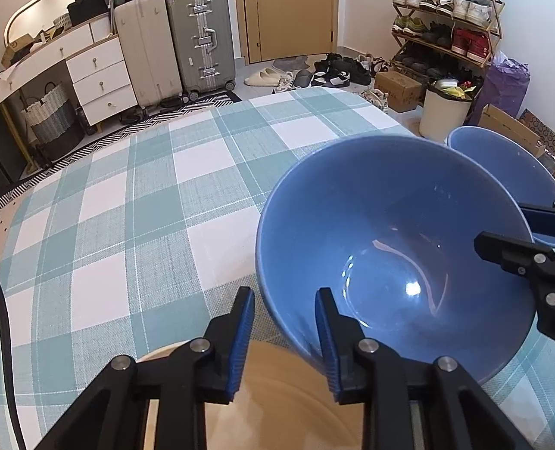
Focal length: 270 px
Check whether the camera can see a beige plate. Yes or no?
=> Yes.
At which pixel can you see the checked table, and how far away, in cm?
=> 119,215, 27.9 centimetres
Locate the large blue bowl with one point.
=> 394,241
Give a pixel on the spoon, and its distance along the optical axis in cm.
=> Can't see any spoon.
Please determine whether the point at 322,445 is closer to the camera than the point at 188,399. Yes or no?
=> No.
